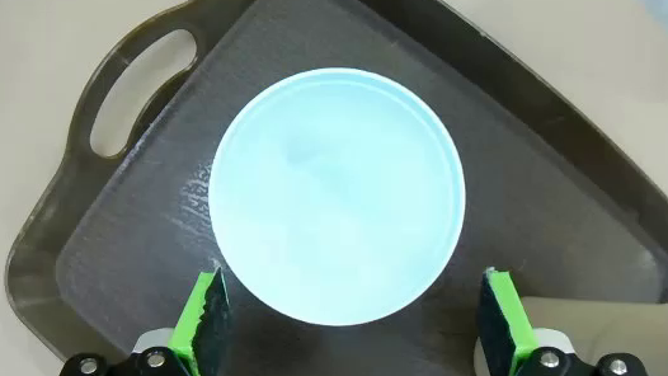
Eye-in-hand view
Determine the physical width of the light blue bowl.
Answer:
11.1 cm
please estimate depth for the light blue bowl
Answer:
19.6 cm
